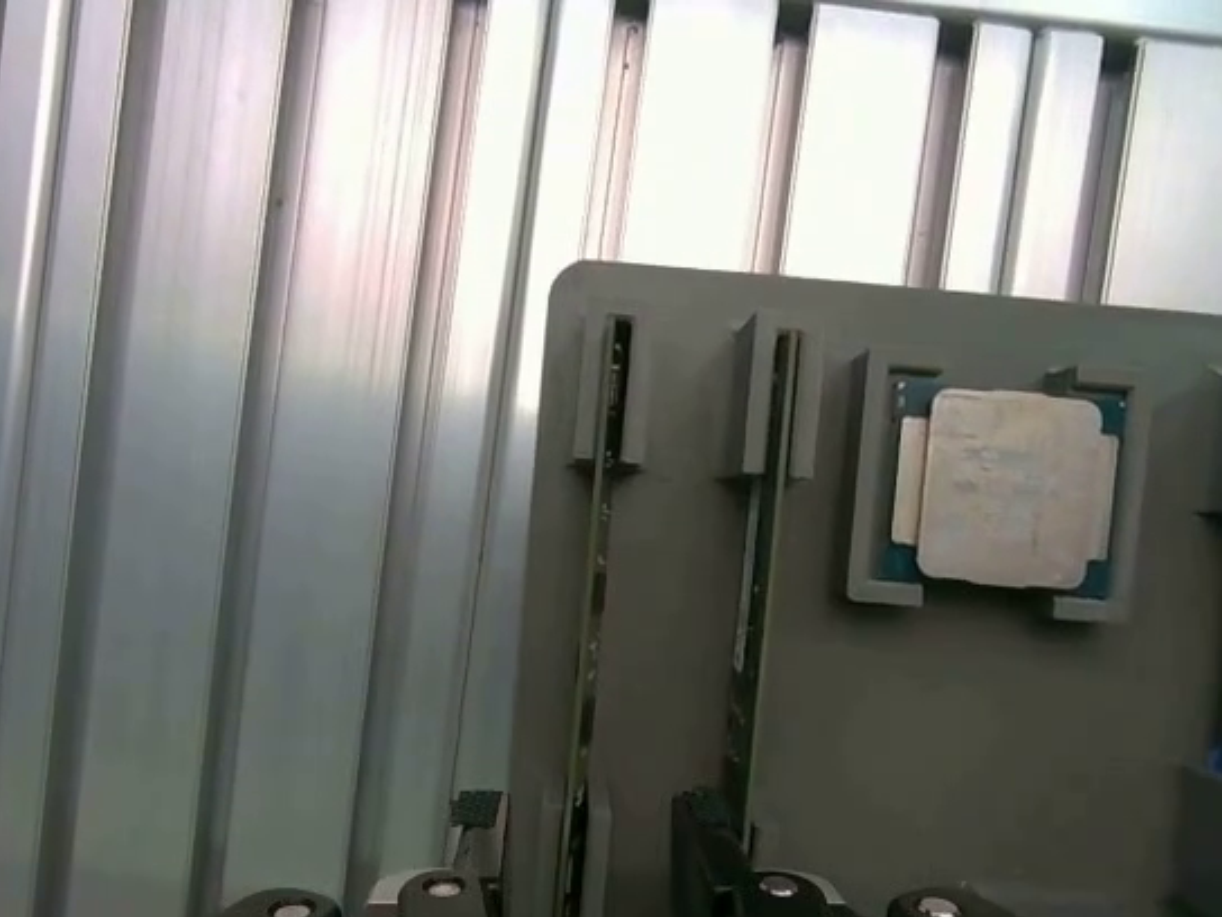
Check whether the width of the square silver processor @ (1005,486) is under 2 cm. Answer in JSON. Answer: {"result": false}
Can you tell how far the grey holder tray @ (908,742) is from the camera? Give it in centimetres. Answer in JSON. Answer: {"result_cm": 21}
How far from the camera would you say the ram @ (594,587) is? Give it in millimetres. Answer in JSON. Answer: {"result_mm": 197}
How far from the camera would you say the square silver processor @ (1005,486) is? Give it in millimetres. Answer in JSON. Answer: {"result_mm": 196}
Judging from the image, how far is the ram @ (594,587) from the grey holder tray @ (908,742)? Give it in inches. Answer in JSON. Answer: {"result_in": 3}
